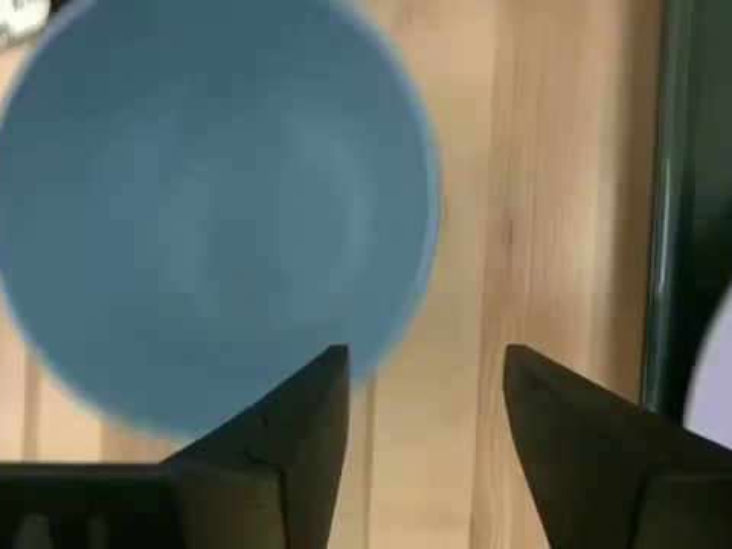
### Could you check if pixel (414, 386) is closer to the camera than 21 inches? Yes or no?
yes

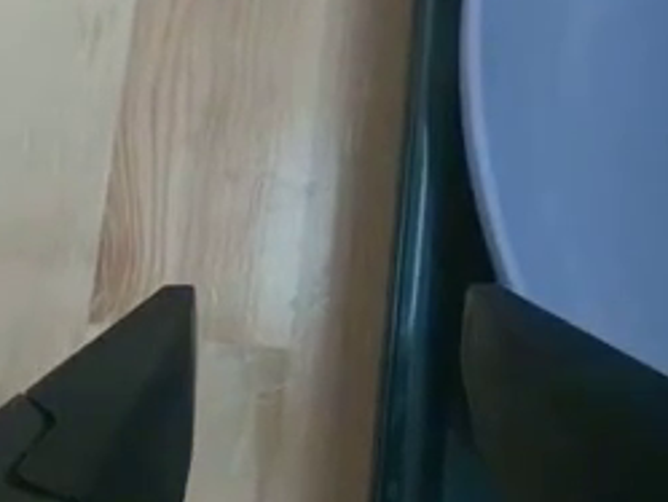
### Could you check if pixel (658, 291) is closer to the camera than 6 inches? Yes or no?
no

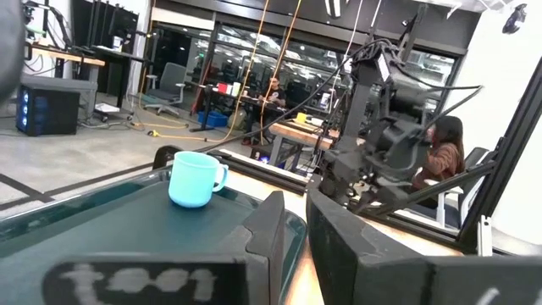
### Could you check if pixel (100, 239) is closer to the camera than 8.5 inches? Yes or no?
no

